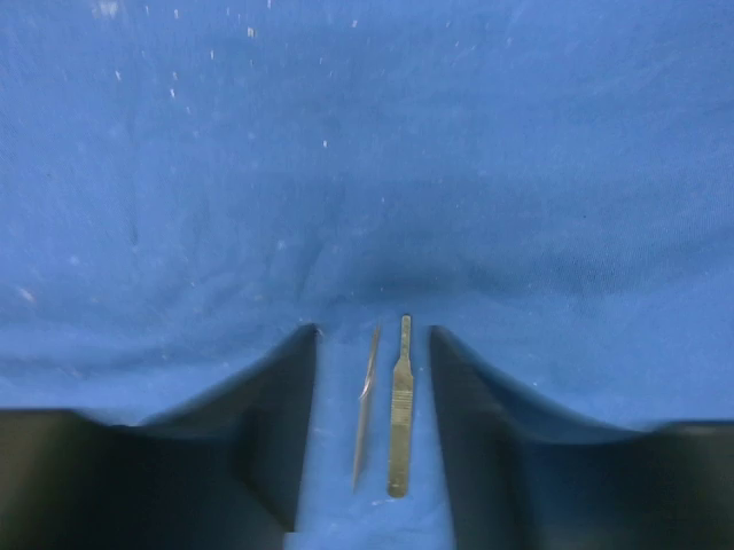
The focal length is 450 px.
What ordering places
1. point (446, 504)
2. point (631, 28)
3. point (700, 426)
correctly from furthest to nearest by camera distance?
point (446, 504) → point (631, 28) → point (700, 426)

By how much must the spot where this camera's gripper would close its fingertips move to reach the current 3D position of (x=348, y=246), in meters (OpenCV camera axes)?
(-0.010, -0.032, 0.032)

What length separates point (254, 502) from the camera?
0.072 meters

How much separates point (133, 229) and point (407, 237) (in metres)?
0.111

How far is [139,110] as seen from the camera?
0.161m

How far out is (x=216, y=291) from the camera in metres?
0.194

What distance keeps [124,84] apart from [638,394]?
0.262 meters

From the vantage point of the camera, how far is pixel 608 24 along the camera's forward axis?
142 millimetres

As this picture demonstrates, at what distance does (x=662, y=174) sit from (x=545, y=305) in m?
0.067

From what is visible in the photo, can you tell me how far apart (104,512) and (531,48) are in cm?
16.3

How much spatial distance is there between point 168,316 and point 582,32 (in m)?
0.196

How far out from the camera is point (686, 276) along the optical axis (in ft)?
0.636

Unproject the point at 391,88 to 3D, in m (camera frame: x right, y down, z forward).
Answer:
(0.005, -0.066, 0.154)

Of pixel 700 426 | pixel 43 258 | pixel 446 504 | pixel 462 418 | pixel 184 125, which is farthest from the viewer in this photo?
pixel 446 504

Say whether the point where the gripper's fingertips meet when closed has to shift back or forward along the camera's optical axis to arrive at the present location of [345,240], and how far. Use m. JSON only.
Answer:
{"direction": "forward", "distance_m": 0.031}

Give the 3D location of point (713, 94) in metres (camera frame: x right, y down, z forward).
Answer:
(0.114, -0.064, 0.151)

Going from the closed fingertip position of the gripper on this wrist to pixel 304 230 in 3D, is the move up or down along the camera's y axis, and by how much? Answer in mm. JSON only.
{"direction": "up", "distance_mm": 38}

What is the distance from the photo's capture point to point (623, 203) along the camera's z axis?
0.173 m

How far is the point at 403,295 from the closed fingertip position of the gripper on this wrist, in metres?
0.046

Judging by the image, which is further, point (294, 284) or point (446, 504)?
point (446, 504)

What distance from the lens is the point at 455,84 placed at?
0.500 ft

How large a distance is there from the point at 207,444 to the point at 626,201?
0.175 m

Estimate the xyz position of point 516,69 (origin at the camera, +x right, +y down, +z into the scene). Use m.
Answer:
(0.047, -0.071, 0.149)

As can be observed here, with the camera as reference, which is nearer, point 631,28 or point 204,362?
point 631,28

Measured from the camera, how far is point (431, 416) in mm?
228

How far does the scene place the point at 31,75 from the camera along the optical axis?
6.20 inches

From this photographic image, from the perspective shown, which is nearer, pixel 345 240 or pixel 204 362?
pixel 345 240
